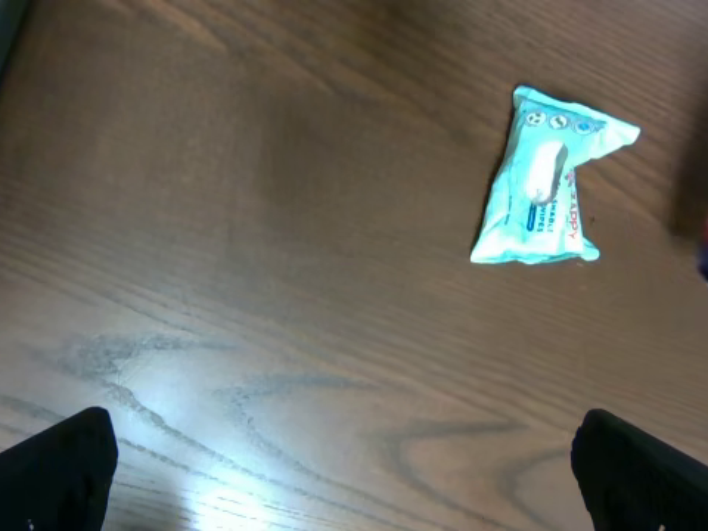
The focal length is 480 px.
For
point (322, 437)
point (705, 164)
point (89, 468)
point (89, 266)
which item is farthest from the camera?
point (705, 164)

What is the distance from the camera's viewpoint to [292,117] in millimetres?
319

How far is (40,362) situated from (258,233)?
0.16 m

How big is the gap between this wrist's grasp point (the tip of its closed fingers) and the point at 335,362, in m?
0.24

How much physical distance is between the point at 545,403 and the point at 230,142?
0.968 ft

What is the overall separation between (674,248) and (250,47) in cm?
35.5

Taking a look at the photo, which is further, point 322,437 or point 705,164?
point 705,164

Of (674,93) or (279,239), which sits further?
(674,93)

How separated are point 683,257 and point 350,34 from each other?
31.1 cm

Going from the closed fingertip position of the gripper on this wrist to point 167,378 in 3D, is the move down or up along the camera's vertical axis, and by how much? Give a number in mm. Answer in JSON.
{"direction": "down", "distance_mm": 39}

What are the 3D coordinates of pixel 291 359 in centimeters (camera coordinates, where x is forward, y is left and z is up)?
(32.2, 4.2, -6.3)

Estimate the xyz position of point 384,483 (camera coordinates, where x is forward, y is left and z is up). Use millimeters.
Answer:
(338, -21, -154)

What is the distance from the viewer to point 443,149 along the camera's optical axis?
1.120 feet

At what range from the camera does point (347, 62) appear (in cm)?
32.6

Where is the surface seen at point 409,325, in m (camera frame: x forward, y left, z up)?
(0.339, -0.039, -0.042)

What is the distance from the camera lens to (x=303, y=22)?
31.9 centimetres

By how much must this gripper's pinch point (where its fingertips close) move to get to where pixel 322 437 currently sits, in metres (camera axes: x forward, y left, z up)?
(0.233, 0.019, -0.084)

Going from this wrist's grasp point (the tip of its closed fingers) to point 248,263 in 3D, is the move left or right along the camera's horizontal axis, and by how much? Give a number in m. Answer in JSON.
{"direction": "left", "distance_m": 0.067}

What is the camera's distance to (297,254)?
0.32m

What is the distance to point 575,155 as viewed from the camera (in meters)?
0.35

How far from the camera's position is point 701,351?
390 mm

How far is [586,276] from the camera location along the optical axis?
0.37 meters

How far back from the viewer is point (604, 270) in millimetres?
370

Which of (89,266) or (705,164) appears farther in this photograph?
(705,164)

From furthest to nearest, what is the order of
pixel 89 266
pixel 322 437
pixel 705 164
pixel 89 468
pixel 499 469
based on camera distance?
pixel 705 164
pixel 499 469
pixel 322 437
pixel 89 266
pixel 89 468

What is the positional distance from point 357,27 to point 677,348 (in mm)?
350

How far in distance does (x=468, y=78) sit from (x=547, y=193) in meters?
0.10
